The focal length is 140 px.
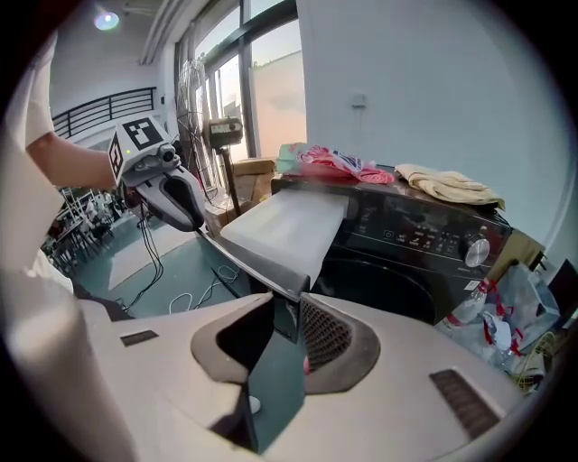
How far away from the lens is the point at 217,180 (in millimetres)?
2186

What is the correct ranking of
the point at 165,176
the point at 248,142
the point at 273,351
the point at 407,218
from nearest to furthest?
the point at 165,176 → the point at 407,218 → the point at 273,351 → the point at 248,142

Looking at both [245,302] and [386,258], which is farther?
[386,258]

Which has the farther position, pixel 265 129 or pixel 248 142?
pixel 248 142

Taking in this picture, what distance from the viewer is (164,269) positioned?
1233mm

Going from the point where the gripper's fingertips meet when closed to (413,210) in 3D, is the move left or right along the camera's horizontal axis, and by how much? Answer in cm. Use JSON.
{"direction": "right", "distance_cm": 23.1}

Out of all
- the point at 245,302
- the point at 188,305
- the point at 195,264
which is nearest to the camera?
the point at 245,302

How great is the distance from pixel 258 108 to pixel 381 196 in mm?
1936

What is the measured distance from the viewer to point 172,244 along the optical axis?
5.071 feet

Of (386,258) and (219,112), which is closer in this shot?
(386,258)

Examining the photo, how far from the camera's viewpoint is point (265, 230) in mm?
212

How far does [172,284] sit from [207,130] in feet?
4.584

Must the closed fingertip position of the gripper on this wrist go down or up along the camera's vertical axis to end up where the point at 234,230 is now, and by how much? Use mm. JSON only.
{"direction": "up", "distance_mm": 50}

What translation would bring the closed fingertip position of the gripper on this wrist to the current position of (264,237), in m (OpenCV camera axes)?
(-0.029, -0.039, 0.092)

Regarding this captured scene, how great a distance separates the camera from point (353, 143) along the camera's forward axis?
79.1cm

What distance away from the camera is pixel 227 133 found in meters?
0.580

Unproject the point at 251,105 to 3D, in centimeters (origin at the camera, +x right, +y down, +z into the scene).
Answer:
(-47.5, -158.9, 136.8)

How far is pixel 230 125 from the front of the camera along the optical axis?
0.566 meters

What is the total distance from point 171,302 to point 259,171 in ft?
4.921

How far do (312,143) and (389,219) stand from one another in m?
0.973

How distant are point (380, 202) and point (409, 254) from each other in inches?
5.07

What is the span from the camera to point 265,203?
1.009ft

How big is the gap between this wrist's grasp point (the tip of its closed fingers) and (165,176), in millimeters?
238

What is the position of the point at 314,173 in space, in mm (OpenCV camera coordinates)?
(63, -133, 315)

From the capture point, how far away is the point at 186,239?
1634mm

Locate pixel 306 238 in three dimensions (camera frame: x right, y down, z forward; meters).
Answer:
(0.027, 0.015, 0.204)

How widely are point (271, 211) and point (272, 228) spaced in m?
0.067
